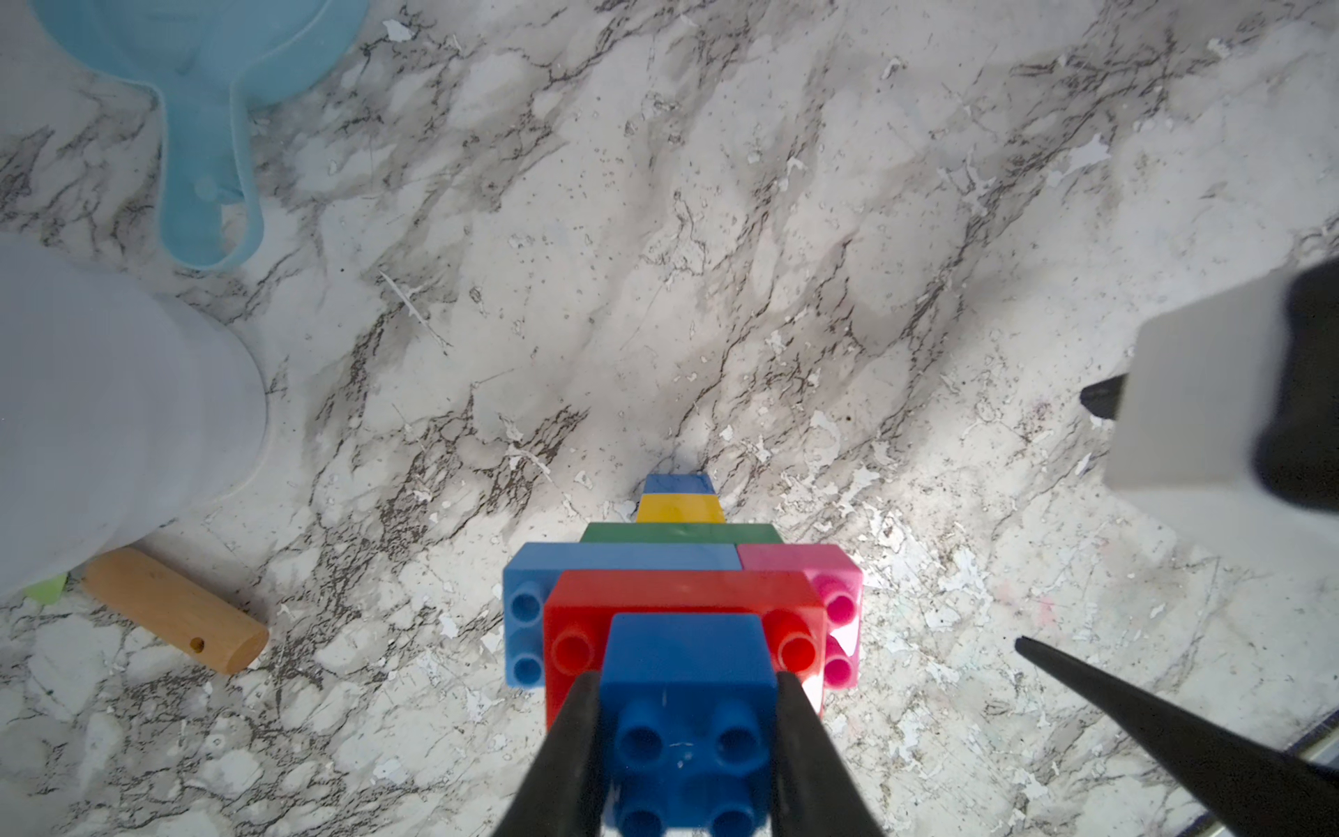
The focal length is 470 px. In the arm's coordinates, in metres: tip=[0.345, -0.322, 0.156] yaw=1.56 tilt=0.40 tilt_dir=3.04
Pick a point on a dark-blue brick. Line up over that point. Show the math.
Dark-blue brick: pixel (688, 732)
Where the gripper would land: (675, 692)
Gap right in the picture ≈ 0.001 m
Gap up in the picture ≈ 0.009 m (as if seen from straight overhead; perspective puts the point's pixel below the landing spot)
Picture right, in the arm's axes = (cos(yaw), sin(yaw)) = (cos(1.56), sin(1.56)) = (0.011, 1.000)
Picture up, in the arm's axes = (-sin(yaw), cos(yaw)) = (-1.000, 0.011)
Move = gap right × picture right + gap up × picture up = 0.001 × (0.011, 1.000) + 0.009 × (-1.000, 0.011) = (-0.009, 0.001) m
New position = tip + move = (0.345, -0.322) + (-0.009, 0.001) = (0.336, -0.321) m
Length of the move = √((-0.009)² + 0.001²) = 0.009 m
Lined up already (within 0.02 m)? 0.009 < 0.02, so yes
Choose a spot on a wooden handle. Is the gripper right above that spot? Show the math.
Wooden handle: pixel (177, 613)
Where the gripper would land: (675, 692)
Gap right in the picture ≈ -0.224 m
Gap up in the picture ≈ -0.036 m (as if seen from straight overhead; perspective puts the point's pixel above the landing spot)
Picture right, in the arm's axes = (cos(yaw), sin(yaw)) = (cos(1.56), sin(1.56)) = (0.011, 1.000)
Picture up, in the arm's axes = (-sin(yaw), cos(yaw)) = (-1.000, 0.011)
Move = gap right × picture right + gap up × picture up = -0.224 × (0.011, 1.000) + (-0.036) × (-1.000, 0.011) = (0.034, -0.224) m
New position = tip + move = (0.345, -0.322) + (0.034, -0.224) = (0.379, -0.546) m
Length of the move = √(0.034² + (-0.224)²) = 0.227 m
Lined up (within 0.02 m)? 0.227 ≥ 0.02, so no
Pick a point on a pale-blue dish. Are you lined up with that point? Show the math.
Pale-blue dish: pixel (195, 65)
Where the gripper would land: (675, 692)
Gap right in the picture ≈ -0.202 m
Gap up in the picture ≈ 0.190 m
Picture right, in the arm's axes = (cos(yaw), sin(yaw)) = (cos(1.56), sin(1.56)) = (0.011, 1.000)
Picture up, in the arm's axes = (-sin(yaw), cos(yaw)) = (-1.000, 0.011)
Move = gap right × picture right + gap up × picture up = -0.202 × (0.011, 1.000) + 0.190 × (-1.000, 0.011) = (-0.192, -0.200) m
New position = tip + move = (0.345, -0.322) + (-0.192, -0.200) = (0.153, -0.522) m
Length of the move = √((-0.192)² + (-0.200)²) = 0.277 m
Lined up (within 0.02 m)? 0.277 ≥ 0.02, so no
